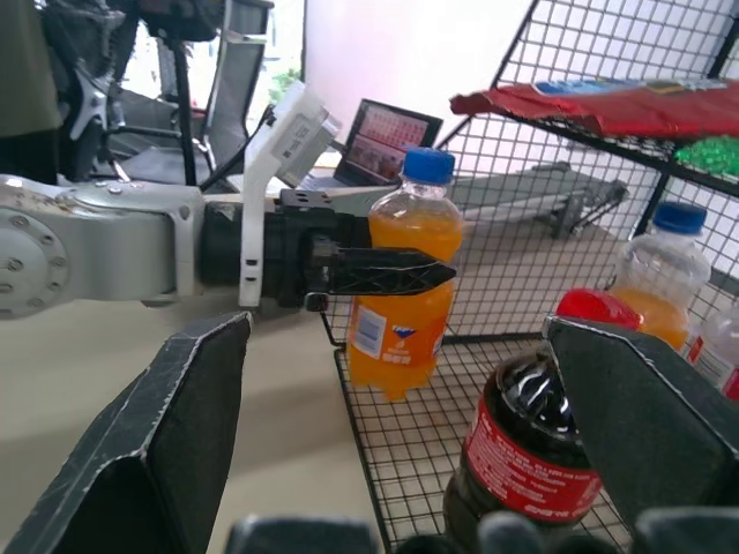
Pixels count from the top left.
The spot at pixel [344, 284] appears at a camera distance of 244 mm.
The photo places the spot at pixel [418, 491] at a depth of 281 mm.
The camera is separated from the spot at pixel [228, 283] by 251 mm.
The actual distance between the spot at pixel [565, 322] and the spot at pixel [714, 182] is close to 106 mm.
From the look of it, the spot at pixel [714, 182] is 157 mm from the camera.
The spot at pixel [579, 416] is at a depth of 90 mm.
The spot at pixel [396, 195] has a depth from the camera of 282 mm.
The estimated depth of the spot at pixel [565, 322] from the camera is 98 mm.
